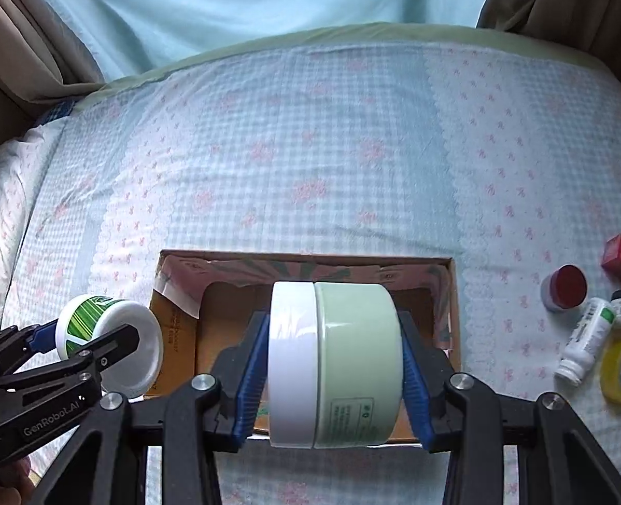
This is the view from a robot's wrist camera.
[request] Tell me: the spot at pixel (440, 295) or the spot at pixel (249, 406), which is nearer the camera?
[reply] The spot at pixel (249, 406)
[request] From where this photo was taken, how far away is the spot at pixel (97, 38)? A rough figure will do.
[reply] 29 inches
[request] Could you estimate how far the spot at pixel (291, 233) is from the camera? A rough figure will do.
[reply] 16 inches
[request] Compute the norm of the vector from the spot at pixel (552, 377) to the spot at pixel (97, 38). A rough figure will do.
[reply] 58 inches
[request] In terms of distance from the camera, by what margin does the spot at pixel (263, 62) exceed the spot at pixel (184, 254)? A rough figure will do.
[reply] 8 inches
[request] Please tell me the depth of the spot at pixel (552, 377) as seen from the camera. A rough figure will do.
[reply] 11 inches
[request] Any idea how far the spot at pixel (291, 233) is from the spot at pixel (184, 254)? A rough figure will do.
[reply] 6 inches
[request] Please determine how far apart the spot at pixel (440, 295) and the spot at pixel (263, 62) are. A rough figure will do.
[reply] 21 inches
